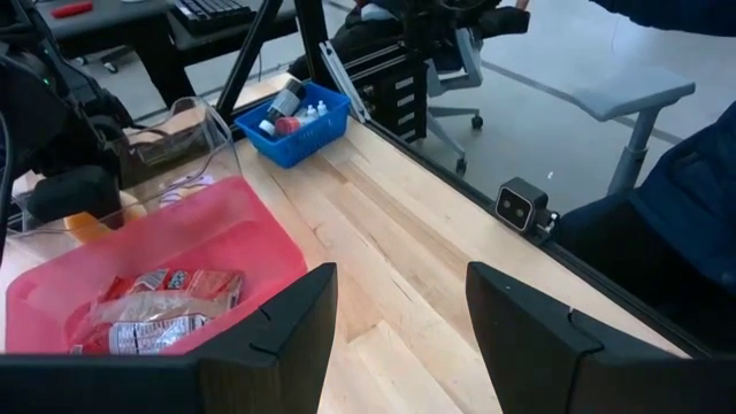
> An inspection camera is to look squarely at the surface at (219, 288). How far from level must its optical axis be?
76 deg
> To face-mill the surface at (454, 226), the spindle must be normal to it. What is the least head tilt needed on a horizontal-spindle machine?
90 deg
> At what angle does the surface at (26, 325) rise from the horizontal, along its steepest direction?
86 deg
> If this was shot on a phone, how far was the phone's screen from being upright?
45 deg
